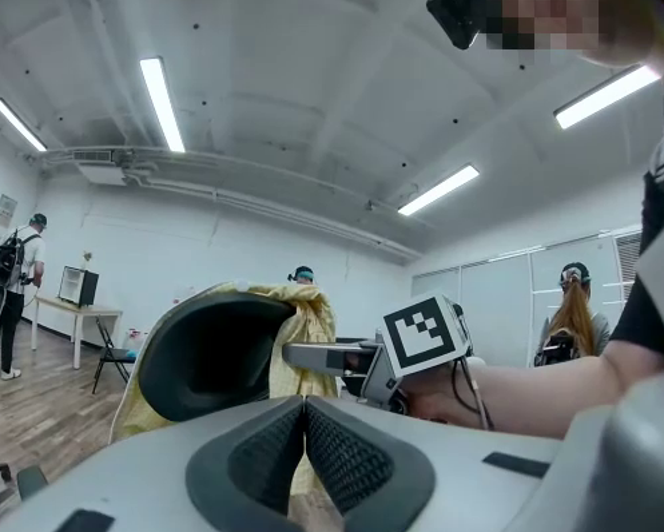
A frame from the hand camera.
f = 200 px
**From where this photo was taken, how far away is the point at (378, 292)?**
Roughly 4.06 m.

**Find the real distance, not the image one, between the point at (378, 292) and the garment seen at (301, 314).**
Roughly 3.97 m.

**How far off is the point at (251, 230) from the point at (283, 175)?**
Roughly 1.09 m.

**What depth would a depth sensor at the camera report for the point at (283, 175)?**
Roughly 3.26 m.

**I'm trying to tell which is farther from the camera, the garment seen at (301, 314) or the point at (460, 225).**
The point at (460, 225).

**the depth at the point at (259, 361)?**
Roughly 0.25 m.

**Give the depth of the point at (358, 316) relative to the camera.**
Roughly 3.77 m.

**Find the depth of the point at (181, 345).**
Roughly 0.17 m.

